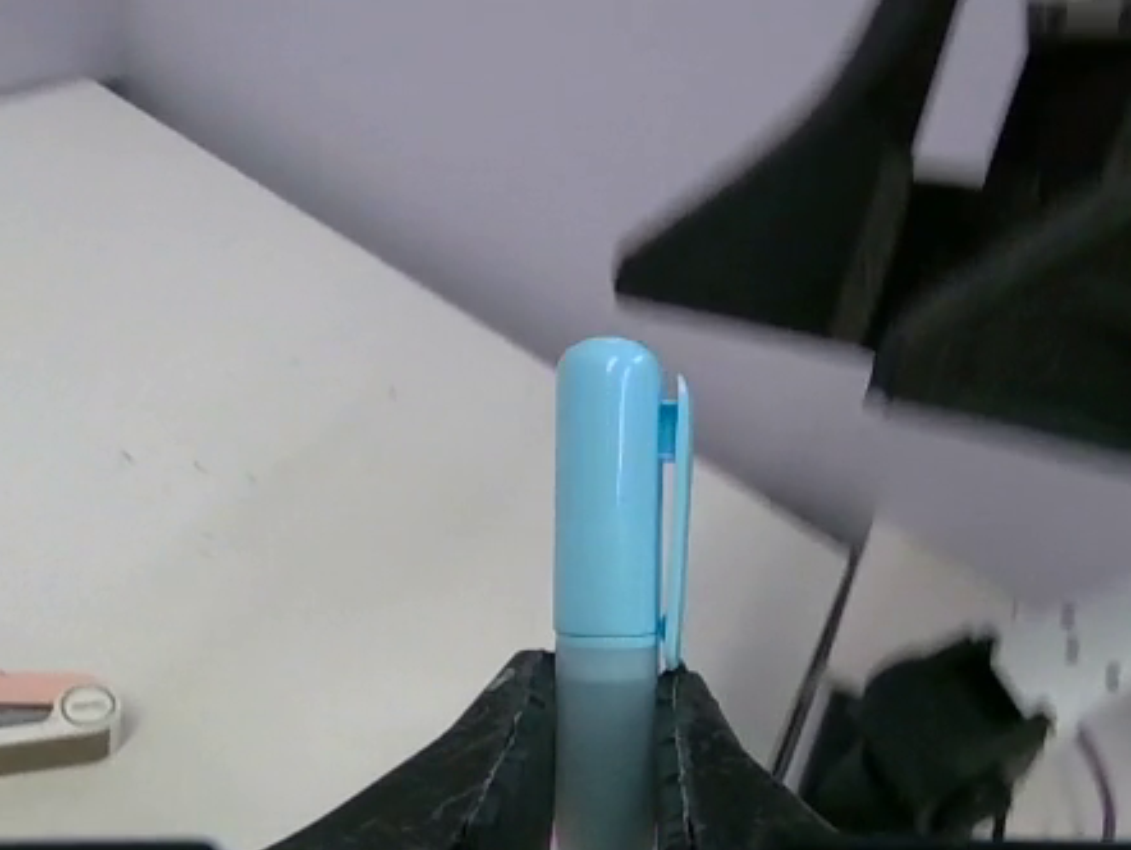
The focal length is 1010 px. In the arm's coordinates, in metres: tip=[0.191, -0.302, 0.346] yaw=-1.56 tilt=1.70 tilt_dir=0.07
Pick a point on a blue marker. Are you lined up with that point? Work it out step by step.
Blue marker: pixel (623, 431)
Where the gripper would land if it went straight down: (606, 687)
Error right in the image ≈ -0.013 m
Error up in the image ≈ 0.009 m
Image right, in the arm's axes = (cos(yaw), sin(yaw)) = (cos(-1.56), sin(-1.56)) = (0.011, -1.000)
Image up, in the arm's axes = (-sin(yaw), cos(yaw)) = (1.000, 0.011)
Move = error right × image right + error up × image up = -0.013 × (0.011, -1.000) + 0.009 × (1.000, 0.011) = (0.009, 0.013) m
New position = tip + move = (0.191, -0.302) + (0.009, 0.013) = (0.200, -0.289) m
Length of the move = √(0.009² + 0.013²) = 0.016 m
Lined up (within 0.02 m)? 0.016 < 0.02, so yes
